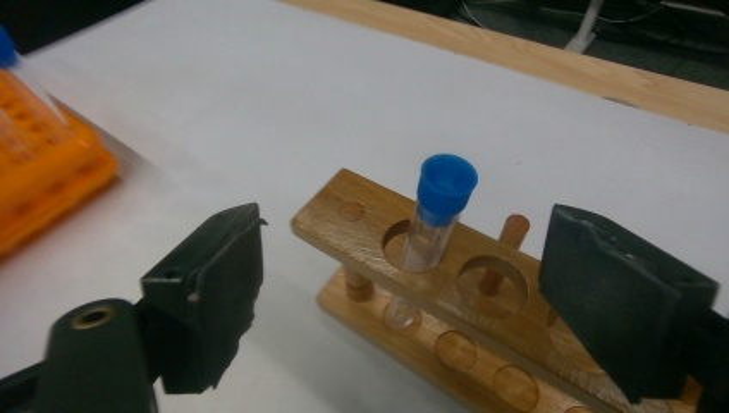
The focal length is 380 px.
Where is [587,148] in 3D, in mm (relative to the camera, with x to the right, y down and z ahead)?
(167, -43, 278)

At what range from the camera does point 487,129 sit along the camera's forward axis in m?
0.297

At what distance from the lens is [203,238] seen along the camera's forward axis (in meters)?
0.075

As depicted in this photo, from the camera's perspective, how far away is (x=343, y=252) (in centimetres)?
13.5

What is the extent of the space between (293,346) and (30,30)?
91.2cm

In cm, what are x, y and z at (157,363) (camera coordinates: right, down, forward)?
(-3.6, 2.8, 6.5)

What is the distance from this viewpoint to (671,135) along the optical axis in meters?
0.281

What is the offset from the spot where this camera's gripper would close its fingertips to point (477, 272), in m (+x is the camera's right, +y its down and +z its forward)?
(0.032, 0.017, 0.023)

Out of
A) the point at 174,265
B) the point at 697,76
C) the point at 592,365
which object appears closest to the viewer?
the point at 174,265

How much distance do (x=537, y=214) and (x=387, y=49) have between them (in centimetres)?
23.3

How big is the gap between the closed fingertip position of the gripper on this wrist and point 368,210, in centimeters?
3.4

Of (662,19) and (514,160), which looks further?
(662,19)

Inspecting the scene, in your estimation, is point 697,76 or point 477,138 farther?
point 697,76

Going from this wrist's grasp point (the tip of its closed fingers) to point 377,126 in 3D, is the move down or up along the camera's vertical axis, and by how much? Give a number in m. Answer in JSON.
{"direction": "up", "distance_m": 0.072}

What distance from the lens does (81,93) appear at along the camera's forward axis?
362 mm

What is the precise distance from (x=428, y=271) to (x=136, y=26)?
49.5 centimetres

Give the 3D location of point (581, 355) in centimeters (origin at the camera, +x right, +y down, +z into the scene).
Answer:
(6.4, 4.4, 10.9)

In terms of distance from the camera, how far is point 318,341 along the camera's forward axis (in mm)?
201

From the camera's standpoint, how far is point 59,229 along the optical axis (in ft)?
0.847

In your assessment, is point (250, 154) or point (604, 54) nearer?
point (250, 154)

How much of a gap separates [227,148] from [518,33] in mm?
1650

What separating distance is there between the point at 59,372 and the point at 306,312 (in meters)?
0.166

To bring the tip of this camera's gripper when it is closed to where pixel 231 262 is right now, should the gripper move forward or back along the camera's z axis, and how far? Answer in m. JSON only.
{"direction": "back", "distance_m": 0.038}

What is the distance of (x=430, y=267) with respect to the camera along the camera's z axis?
128 mm

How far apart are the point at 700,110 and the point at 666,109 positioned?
27mm

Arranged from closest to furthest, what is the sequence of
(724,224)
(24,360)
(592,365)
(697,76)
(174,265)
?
(174,265) → (592,365) → (24,360) → (724,224) → (697,76)

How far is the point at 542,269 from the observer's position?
9.2 cm
